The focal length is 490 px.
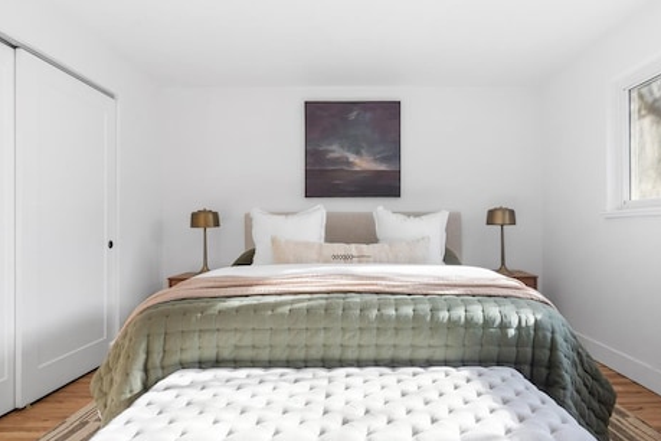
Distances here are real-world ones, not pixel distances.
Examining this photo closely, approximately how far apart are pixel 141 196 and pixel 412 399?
3.45 metres

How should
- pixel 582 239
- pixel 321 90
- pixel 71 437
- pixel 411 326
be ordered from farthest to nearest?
pixel 321 90, pixel 582 239, pixel 71 437, pixel 411 326

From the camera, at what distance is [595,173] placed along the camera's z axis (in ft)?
11.6

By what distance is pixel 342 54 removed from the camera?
3.79m

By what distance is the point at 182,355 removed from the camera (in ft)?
6.26

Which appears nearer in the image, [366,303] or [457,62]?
[366,303]

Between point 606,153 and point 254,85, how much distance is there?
2.99 metres

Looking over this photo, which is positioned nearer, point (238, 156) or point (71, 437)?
point (71, 437)

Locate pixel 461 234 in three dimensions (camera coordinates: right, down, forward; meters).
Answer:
(1.20, 0.13, 4.45)

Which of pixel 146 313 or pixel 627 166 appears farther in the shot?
pixel 627 166

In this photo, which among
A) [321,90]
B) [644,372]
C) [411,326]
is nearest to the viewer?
[411,326]

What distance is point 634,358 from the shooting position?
9.92ft

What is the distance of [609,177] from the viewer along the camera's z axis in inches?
133

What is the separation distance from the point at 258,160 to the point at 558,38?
2.65m

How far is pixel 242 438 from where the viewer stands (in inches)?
48.2

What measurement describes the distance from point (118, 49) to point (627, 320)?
404cm

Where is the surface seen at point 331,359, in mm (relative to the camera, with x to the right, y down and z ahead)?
(7, 547, 1915)

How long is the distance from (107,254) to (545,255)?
3.71 meters

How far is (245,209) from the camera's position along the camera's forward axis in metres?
4.60

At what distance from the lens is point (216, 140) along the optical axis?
183 inches

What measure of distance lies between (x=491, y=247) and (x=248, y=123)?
2533 mm

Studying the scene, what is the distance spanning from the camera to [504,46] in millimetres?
3617

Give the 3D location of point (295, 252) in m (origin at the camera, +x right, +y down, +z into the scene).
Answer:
(-0.23, 0.22, 3.36)
